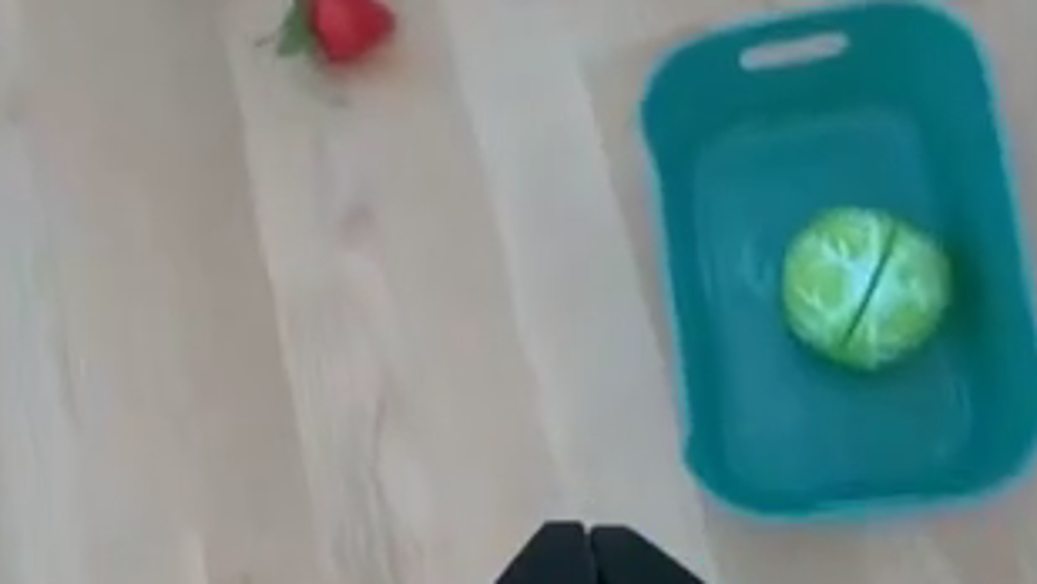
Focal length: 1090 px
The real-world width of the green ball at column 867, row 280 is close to 2in.
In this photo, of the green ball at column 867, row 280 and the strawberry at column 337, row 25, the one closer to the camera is the green ball.
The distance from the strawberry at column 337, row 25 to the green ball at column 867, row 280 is 9in.
